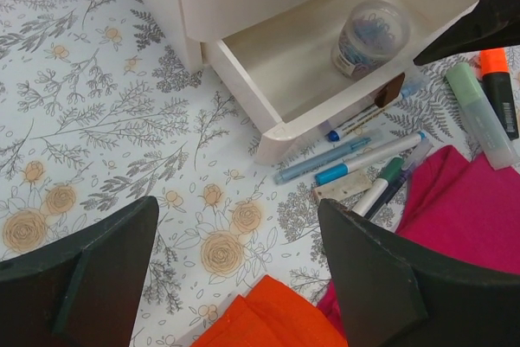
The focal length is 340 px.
If the magenta cloth at column 464, row 213 must end up exactly halfway across the photo, which way does it travel, left or right?
[a] left [b] right
a
To keep a napkin apart from the magenta cloth at column 464, row 213, which side of the photo, left or right, should it be placed on?
[a] left [b] right
a
